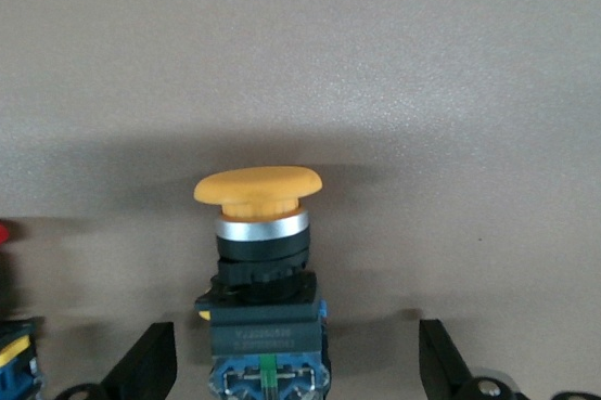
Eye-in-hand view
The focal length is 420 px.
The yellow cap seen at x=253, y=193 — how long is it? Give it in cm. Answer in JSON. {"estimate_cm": 4}
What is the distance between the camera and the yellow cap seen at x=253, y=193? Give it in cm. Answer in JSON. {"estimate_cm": 12}
